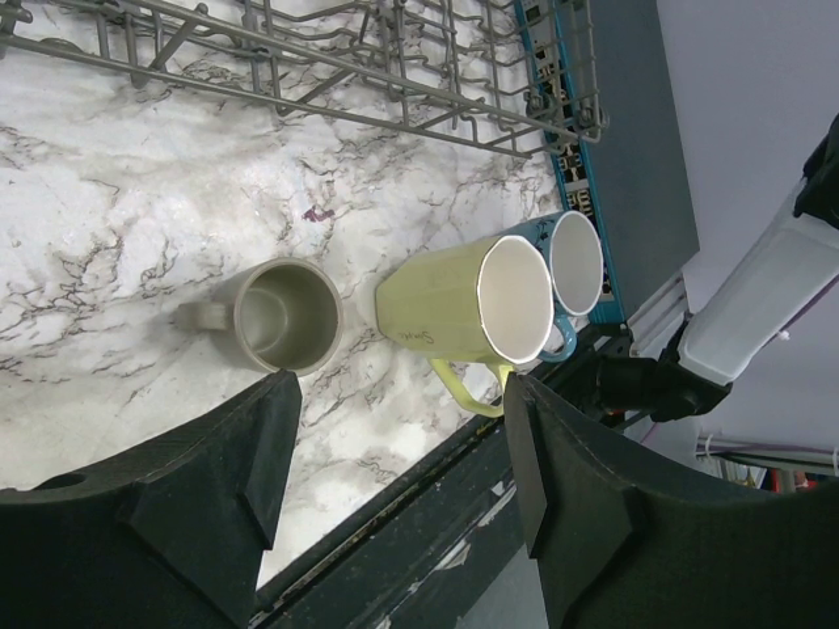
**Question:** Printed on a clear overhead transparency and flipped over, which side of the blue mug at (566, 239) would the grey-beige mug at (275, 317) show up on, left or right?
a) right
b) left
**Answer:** a

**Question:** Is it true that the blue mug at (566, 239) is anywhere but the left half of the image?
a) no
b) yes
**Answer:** b

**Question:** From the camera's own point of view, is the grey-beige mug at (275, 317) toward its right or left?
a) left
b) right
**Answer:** a

